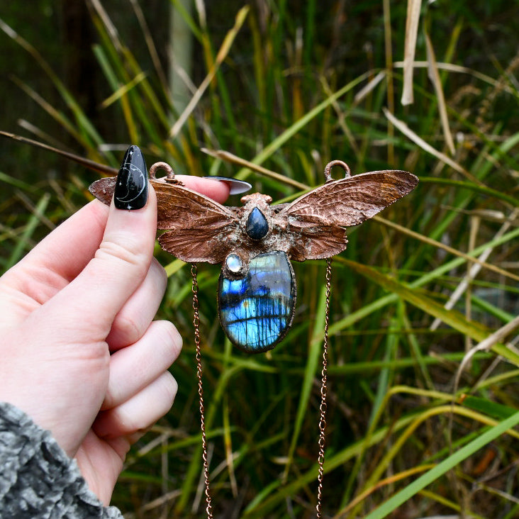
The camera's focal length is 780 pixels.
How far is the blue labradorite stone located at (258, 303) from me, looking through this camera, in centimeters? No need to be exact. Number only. 29
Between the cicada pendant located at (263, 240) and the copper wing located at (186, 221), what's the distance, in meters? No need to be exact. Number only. 0.03
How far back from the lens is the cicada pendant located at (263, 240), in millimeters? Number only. 294
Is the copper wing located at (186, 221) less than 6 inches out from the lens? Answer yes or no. no
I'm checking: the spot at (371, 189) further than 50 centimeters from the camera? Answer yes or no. no
